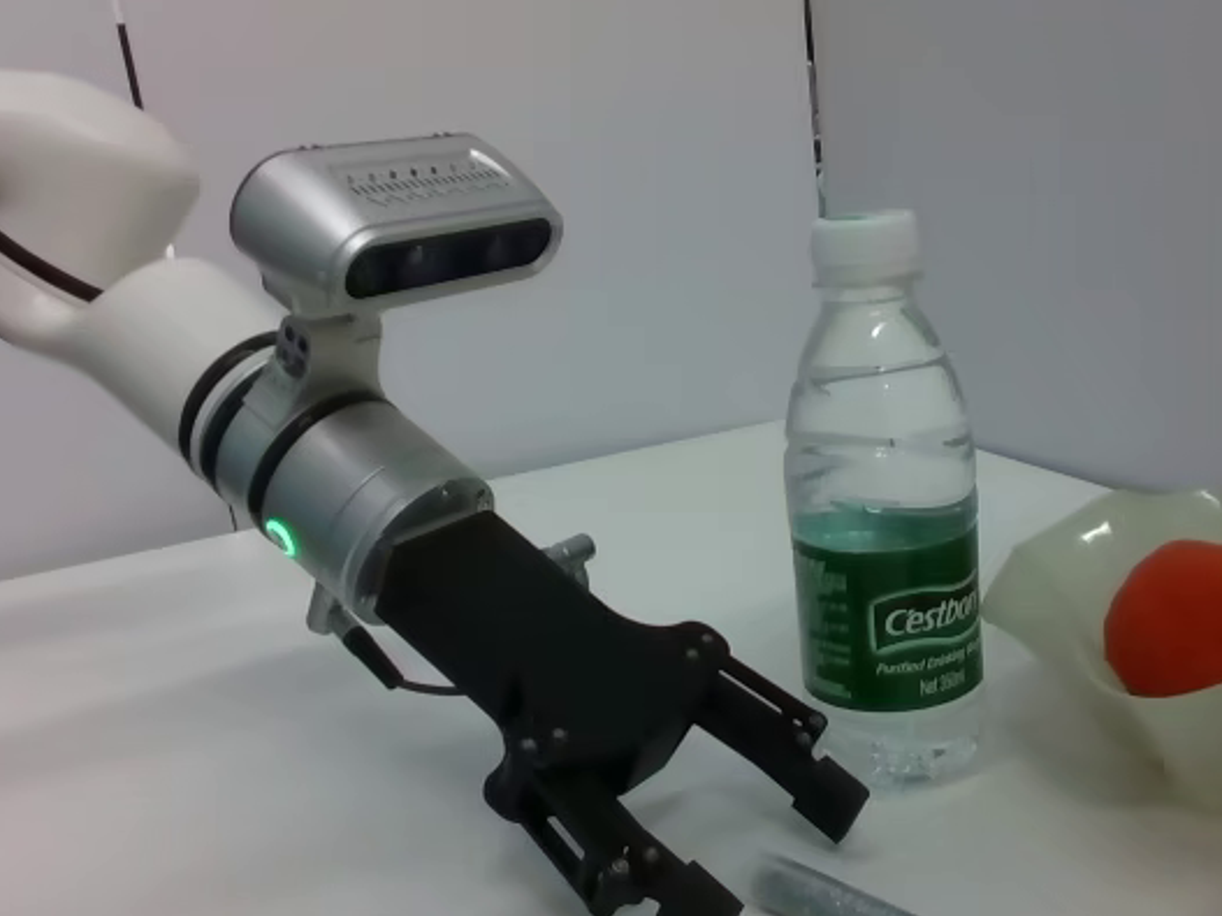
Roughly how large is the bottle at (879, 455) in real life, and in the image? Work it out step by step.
True size ≈ 17.7 cm
Opposite edges: (871, 214), (892, 787)
Size in pixels = √((892 - 871)² + (787 - 214)²) = 573 px
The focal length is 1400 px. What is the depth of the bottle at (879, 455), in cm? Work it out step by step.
Depth = focal length × true size / size in pixels = 1400 × 17.7 / 573 = 43.2 cm
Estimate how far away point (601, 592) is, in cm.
65.9
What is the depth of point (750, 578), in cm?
66.2
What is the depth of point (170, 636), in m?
0.66
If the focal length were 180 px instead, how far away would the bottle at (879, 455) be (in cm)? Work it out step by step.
Depth = focal length × true size / size in pixels = 180 × 17.7 / 573 = 5.6 cm
